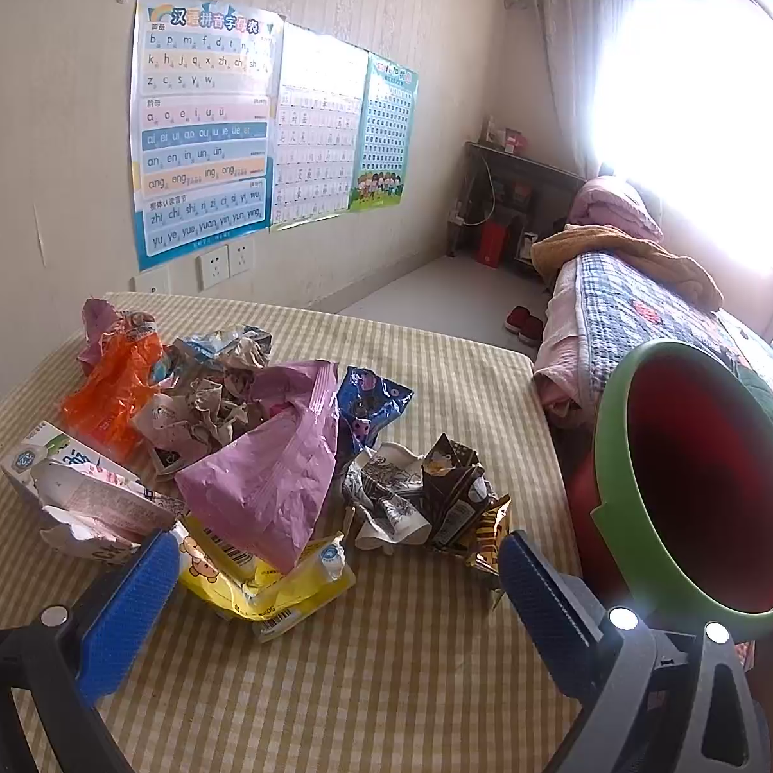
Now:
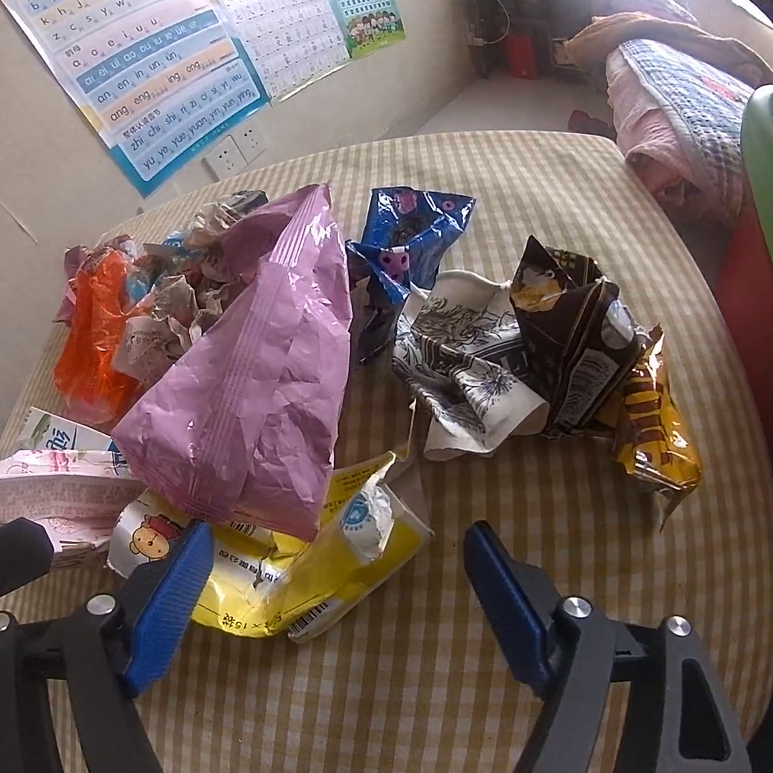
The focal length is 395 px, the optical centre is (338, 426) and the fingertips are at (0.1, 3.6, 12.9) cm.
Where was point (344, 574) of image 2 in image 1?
[317, 586]
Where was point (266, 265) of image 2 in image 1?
[307, 410]
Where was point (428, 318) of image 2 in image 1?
[372, 466]
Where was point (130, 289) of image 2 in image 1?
[156, 368]
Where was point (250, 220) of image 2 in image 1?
[281, 369]
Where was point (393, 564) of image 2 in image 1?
[333, 593]
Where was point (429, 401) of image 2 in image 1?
[364, 512]
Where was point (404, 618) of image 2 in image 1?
[324, 640]
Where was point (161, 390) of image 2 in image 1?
[220, 458]
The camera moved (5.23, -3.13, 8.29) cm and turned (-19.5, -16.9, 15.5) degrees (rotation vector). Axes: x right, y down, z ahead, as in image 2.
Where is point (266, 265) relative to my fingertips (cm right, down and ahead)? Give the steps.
Same point in image 1: (307, 410)
Lens distortion: small
Corrected for the turn = (307, 410) rotated by (19.5, 16.9, -15.5) degrees = (404, 260)
Parallax in x = 404 - 266 = 138 px
Pixels from centre = 404 - 338 = 66 px
Depth = (focal length * move right - pixels from centre * move ahead) / parallax = (395 * 5.23 - 66 * 8.29) / 138 = (2065.85 - 547.14) / 138 = 1518.71 / 138 = 11.0 cm
Right of the camera: about -2.2 cm
Down from the camera: about -4.8 cm
Offset = (right, down, depth) - fingertips = (-2.2, -4.8, 11.0) - (0.1, 3.6, 12.9) = (-2.3, -8.4, -1.9) cm
Would closing now pinch that exact spot? no
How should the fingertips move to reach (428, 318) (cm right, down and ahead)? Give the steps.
Same point in image 1: (372, 466)
Lens distortion: small
Corrected for the turn = (372, 466) rotated by (19.5, 16.9, -15.5) degrees = (490, 299)
Parallax in x = 490 - 428 = 62 px
Pixels from centre = 490 - 338 = 152 px
Depth = (focal length * move right - pixels from centre * move ahead) / parallax = (395 * 5.23 - 152 * 8.29) / 62 = (2065.85 - 1260.08) / 62 = 805.77 / 62 = 13.0 cm
Right of the camera: about 3.1 cm
Down from the camera: about -3.7 cm
Offset = (right, down, depth) - fingertips = (3.1, -3.7, 13.0) - (0.1, 3.6, 12.9) = (3.0, -7.3, 0.1) cm
Would closing now pinch that exact spot? no
